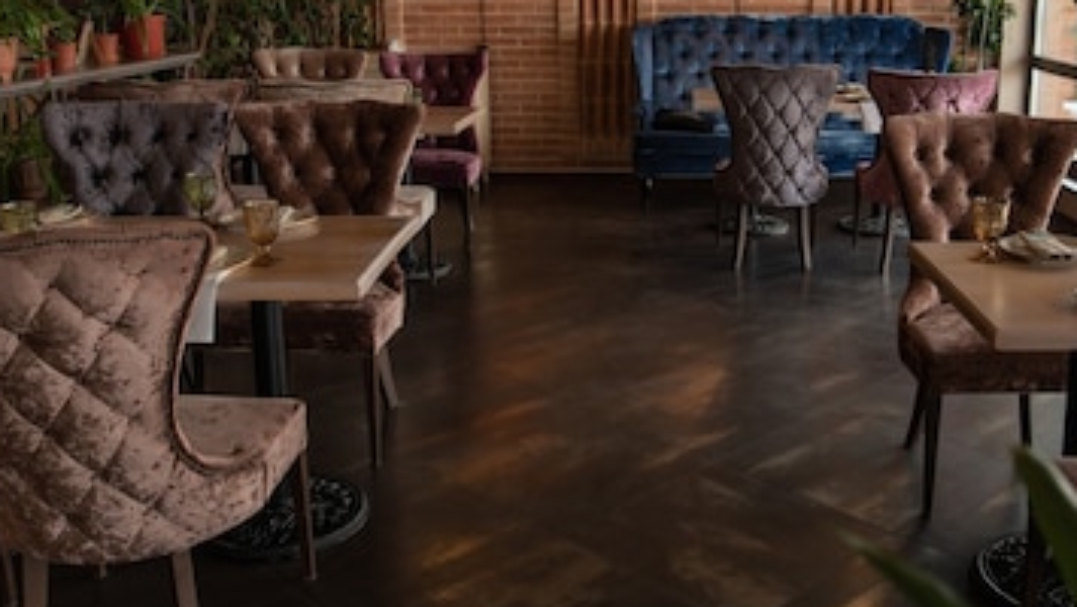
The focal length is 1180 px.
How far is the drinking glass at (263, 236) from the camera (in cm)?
277.9
